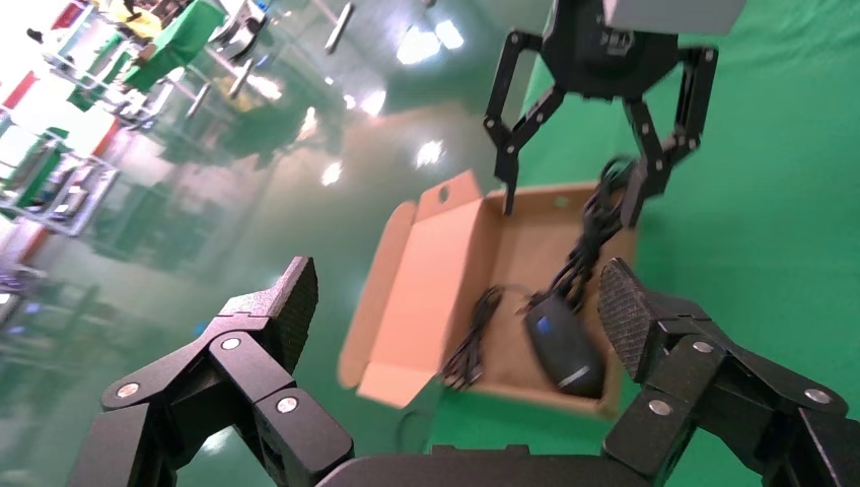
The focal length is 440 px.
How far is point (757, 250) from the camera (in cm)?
40.6
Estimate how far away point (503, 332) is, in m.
0.523
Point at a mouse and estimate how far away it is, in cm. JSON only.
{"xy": [563, 344], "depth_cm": 42.5}
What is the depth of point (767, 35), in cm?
49.0
